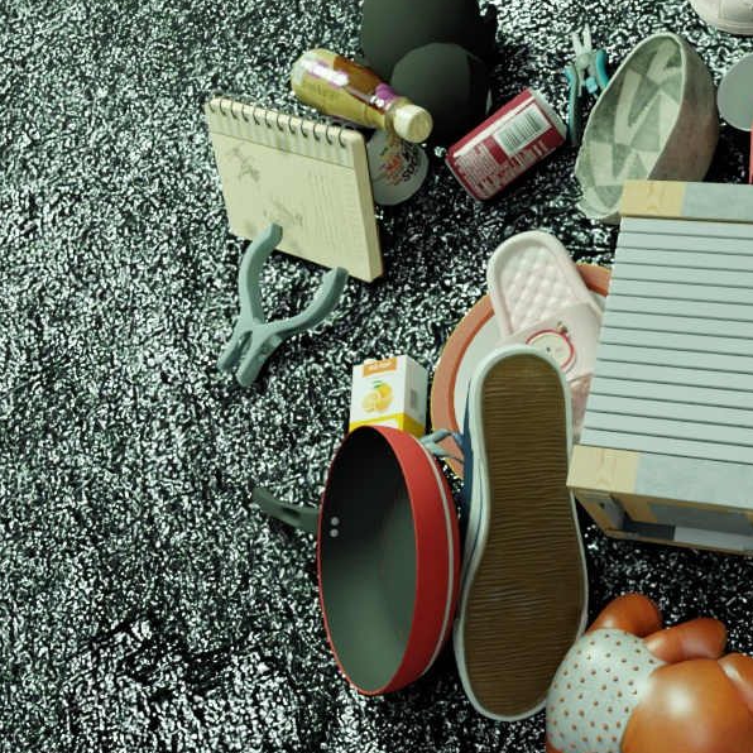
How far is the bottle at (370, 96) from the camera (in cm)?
112.2
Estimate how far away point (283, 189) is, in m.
1.179
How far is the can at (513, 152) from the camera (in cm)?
114.1
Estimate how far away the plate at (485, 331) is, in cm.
103.1
